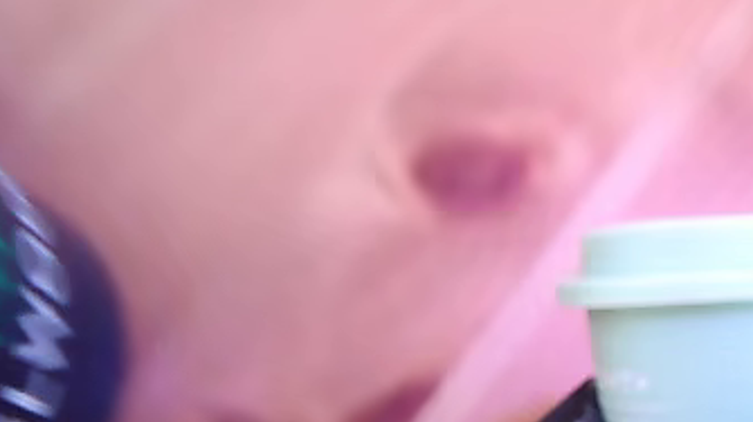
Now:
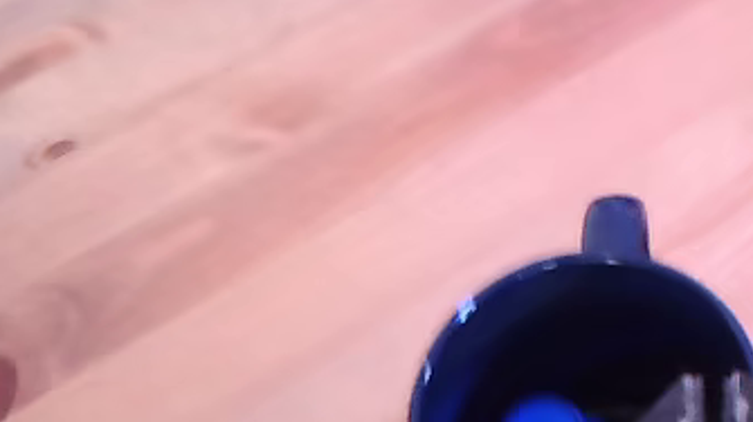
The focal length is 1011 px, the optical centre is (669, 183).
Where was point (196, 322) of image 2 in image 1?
out of view
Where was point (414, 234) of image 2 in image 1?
out of view
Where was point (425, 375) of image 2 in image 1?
out of view
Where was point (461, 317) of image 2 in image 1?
out of view
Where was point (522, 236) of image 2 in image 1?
out of view
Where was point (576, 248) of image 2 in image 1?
out of view
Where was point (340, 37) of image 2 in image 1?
out of view
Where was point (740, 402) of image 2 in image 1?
on the gripper
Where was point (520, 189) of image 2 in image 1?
out of view
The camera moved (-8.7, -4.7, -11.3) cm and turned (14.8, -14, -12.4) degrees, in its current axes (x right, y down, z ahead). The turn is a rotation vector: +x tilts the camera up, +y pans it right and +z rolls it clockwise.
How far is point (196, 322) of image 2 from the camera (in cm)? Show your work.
Match in image 1: out of view, so can't triangulate
Estimated depth ≈ 35.0 cm
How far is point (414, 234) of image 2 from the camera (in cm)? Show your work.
Match in image 1: out of view, so can't triangulate
Estimated depth ≈ 36.9 cm
